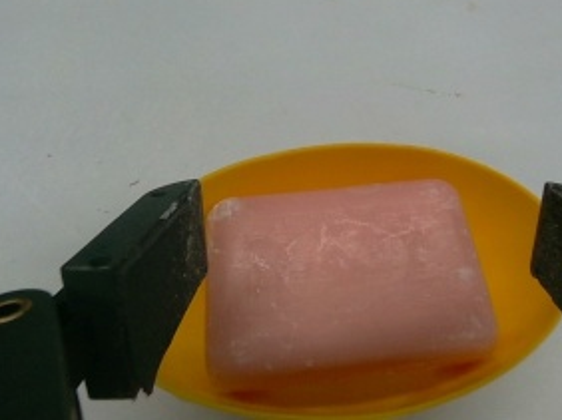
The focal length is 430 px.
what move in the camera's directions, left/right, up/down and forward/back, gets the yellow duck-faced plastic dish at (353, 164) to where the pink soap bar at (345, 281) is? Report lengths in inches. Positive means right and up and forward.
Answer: (-0.1, -1.3, -0.9)
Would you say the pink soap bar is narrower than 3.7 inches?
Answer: yes
